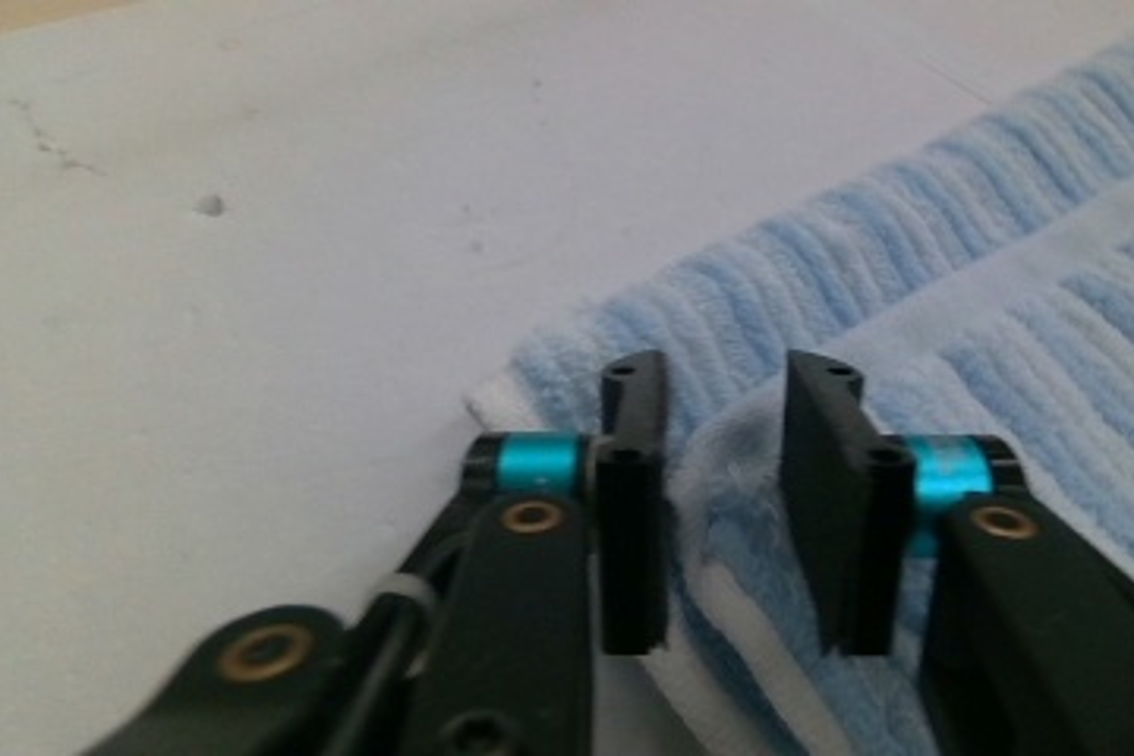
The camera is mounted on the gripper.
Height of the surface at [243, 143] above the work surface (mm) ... 0
